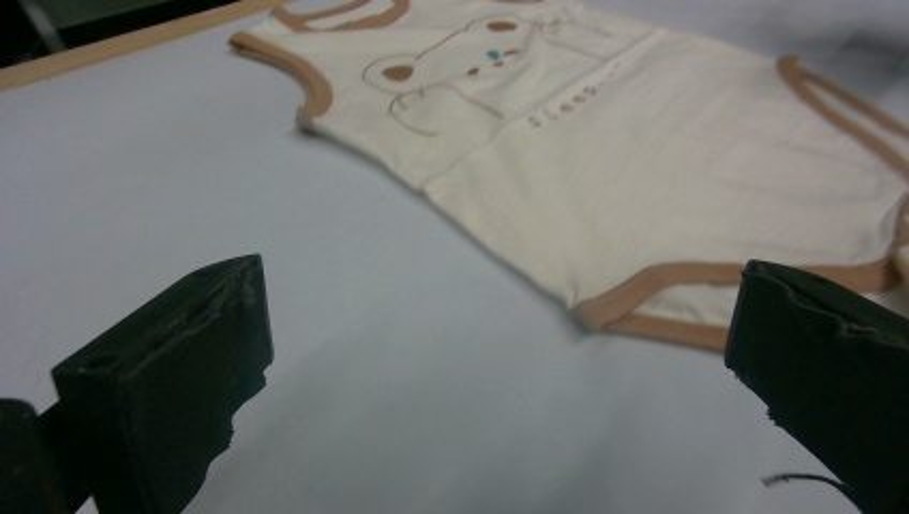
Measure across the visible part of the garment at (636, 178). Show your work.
Actual size ≈ 32.1 cm
Edges: (304, 91), (895, 246)
Size in the image = √((895 - 304)² + (246 - 91)²) = 611 px
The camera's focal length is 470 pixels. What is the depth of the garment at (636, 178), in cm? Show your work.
Depth = focal length × actual size / size in the image = 470 × 32.1 / 611 = 24.7 cm
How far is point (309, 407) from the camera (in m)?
0.156
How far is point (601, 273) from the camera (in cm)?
19.6
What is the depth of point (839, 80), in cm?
31.1
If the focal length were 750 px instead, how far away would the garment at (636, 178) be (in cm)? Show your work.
Depth = focal length × actual size / size in the image = 750 × 32.1 / 611 = 39.4 cm
